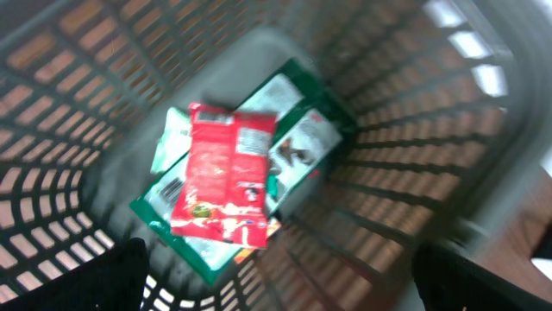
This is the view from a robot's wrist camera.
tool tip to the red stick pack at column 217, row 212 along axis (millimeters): 191
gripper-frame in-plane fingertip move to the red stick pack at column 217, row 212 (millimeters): left by 70 / down by 129
